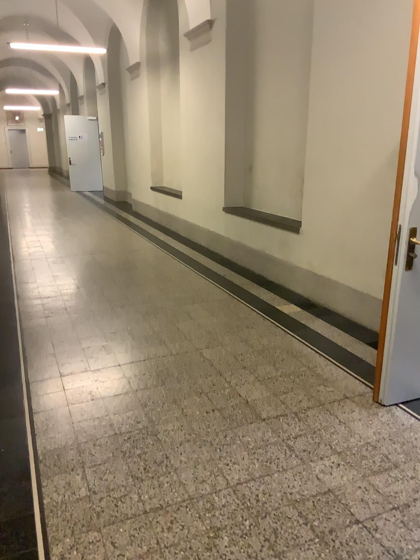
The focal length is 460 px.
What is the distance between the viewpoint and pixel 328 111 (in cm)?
412

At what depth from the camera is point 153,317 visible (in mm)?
4152

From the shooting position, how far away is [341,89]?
3918 mm

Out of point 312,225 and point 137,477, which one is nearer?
point 137,477

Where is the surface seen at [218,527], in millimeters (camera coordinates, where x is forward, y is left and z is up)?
(1894, -39, -1034)

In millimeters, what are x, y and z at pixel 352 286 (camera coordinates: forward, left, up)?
(4121, -1270, -113)

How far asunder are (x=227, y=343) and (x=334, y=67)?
8.25ft

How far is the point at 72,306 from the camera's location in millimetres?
4418

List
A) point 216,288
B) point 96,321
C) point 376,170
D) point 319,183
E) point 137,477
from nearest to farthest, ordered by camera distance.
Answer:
point 137,477 → point 376,170 → point 96,321 → point 319,183 → point 216,288

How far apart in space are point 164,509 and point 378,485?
3.22 ft

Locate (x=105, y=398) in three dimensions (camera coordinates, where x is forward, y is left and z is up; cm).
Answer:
(284, 64, -76)

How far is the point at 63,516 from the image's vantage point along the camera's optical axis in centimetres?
195

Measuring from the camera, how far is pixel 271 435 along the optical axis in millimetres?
2490

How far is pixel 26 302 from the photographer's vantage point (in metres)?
4.53

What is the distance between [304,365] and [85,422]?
153cm

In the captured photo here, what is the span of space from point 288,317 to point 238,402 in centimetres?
155

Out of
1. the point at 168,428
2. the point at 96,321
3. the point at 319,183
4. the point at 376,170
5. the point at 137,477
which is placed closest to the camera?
the point at 137,477

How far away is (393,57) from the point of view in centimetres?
333

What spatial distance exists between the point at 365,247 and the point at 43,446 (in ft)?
9.37

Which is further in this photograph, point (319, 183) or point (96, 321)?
point (319, 183)

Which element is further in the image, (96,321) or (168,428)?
(96,321)

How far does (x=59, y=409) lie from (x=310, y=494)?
1493 mm

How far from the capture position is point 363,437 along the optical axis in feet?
8.11
